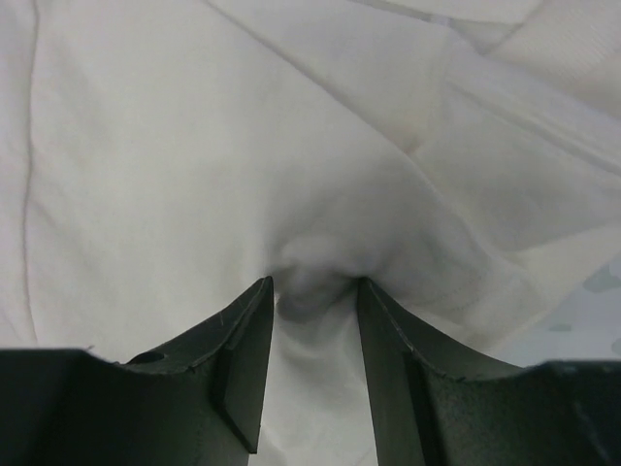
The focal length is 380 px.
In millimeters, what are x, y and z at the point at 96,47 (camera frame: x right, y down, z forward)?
(-82, -71, 140)

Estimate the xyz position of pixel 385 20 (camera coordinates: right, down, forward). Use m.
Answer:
(0.021, -0.067, 0.116)

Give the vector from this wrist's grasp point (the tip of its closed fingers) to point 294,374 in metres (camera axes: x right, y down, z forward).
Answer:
(-0.009, 0.041, 0.016)

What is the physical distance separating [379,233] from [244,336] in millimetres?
65

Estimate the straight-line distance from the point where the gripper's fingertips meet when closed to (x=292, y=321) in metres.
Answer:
0.02

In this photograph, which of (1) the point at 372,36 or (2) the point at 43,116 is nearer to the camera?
(1) the point at 372,36

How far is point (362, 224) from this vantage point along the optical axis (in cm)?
13.4

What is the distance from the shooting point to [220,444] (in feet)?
0.23

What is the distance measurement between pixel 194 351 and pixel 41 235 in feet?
0.50

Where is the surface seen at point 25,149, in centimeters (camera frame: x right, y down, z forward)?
(-12.7, -3.9, 16.4)

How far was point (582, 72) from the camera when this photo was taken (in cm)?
10.9

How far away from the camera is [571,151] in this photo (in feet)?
0.38

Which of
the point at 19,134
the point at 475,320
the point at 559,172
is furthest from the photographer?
the point at 19,134

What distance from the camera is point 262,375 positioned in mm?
117

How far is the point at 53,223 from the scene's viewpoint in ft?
0.58

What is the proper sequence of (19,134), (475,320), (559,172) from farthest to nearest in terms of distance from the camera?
(19,134) > (475,320) > (559,172)

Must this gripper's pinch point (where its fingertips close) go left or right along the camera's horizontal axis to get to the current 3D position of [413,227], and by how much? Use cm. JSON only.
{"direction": "right", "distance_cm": 3.4}

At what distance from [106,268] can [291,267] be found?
9.6 cm

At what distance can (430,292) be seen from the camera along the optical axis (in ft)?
0.45

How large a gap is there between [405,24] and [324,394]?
5.75 inches

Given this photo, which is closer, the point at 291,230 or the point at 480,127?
the point at 480,127

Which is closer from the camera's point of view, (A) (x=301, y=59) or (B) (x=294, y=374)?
(A) (x=301, y=59)

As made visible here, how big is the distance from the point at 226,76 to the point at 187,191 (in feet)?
0.15

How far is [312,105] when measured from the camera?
12.7 cm

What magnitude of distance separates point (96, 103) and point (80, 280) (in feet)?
0.29

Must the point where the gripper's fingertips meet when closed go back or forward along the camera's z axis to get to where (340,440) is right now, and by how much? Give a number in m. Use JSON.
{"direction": "forward", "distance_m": 0.026}

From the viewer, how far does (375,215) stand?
0.433ft
